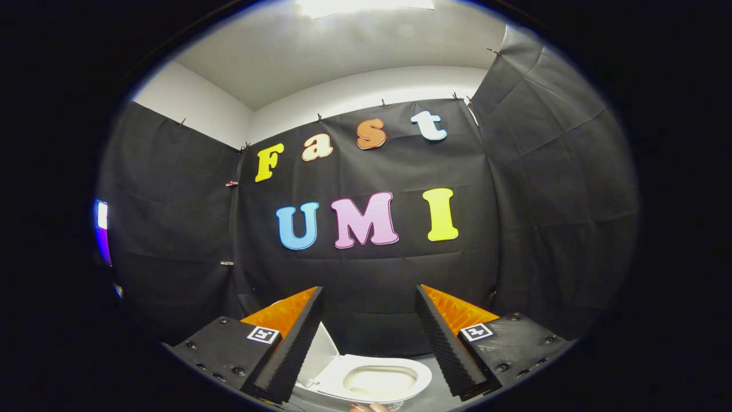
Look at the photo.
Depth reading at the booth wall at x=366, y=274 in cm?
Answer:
Around 88 cm
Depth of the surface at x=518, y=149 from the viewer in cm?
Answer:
Around 62 cm
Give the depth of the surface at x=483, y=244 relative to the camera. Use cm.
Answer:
Around 78 cm
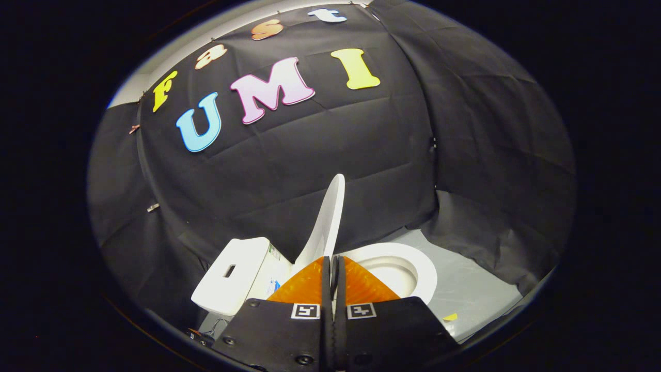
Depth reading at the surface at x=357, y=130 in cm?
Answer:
Around 64 cm
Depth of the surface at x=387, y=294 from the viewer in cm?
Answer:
Around 8 cm
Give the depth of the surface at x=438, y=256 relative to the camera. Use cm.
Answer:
Around 70 cm
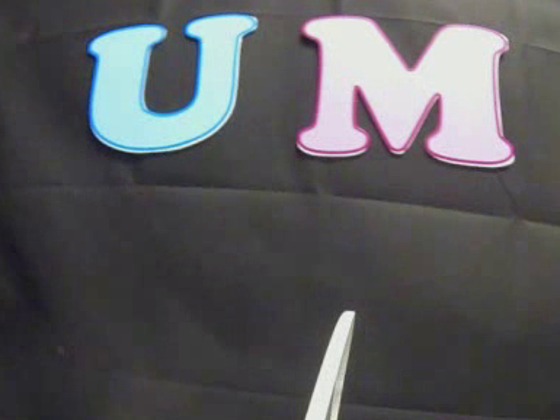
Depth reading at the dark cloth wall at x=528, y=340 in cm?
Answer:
Around 64 cm
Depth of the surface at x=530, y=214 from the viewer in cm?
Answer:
Around 67 cm
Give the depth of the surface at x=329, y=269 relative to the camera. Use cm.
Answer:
Around 71 cm
